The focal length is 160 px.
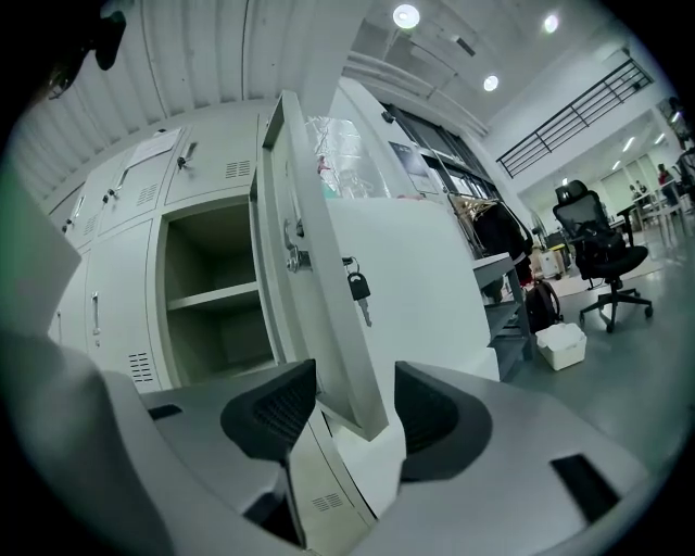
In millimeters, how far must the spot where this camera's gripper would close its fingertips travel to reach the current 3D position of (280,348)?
237

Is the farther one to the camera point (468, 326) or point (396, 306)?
point (468, 326)

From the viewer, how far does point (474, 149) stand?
12.135ft

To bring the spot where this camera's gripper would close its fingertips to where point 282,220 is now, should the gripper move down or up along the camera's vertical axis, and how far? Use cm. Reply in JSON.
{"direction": "up", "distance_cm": 12.2}

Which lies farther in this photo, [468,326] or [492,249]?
[492,249]

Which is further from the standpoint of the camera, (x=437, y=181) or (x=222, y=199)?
(x=437, y=181)

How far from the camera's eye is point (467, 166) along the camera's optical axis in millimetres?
2996

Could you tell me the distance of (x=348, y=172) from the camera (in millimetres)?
527

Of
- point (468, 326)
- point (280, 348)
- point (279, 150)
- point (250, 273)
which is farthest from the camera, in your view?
point (250, 273)

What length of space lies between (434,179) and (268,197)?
1.894 meters

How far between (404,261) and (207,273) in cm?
70.1

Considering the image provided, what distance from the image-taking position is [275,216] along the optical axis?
204mm

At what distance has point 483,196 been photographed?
2945mm

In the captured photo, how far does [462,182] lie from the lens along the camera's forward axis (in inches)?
104.26

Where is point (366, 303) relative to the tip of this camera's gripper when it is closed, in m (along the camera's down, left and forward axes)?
(-0.004, -0.037, 0.210)

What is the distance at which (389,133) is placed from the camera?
1509mm

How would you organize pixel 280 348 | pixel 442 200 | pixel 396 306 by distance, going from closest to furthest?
pixel 280 348 → pixel 396 306 → pixel 442 200

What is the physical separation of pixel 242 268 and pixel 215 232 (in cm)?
21.2

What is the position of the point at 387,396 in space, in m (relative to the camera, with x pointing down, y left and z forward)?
(0.239, -0.073, 0.285)

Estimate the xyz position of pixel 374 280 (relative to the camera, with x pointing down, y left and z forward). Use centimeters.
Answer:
(0.5, -4.8, 33.6)

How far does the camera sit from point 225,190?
32.8cm

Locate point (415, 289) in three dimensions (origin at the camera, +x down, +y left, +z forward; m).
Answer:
(0.026, -0.150, 0.366)

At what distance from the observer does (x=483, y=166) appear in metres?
3.647

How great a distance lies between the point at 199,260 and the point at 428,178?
1926mm

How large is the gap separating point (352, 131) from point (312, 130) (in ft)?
0.749

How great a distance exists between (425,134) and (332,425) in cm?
476.4

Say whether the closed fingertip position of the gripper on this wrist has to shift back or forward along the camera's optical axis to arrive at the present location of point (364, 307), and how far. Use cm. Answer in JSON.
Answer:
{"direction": "forward", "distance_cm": 20.7}
